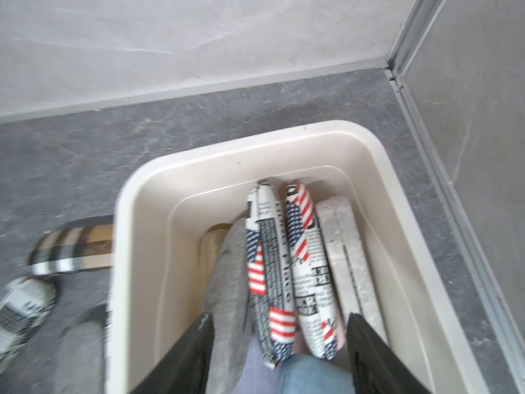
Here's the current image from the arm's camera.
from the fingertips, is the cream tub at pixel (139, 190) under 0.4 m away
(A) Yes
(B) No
A

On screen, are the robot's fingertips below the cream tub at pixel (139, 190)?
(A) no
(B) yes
B

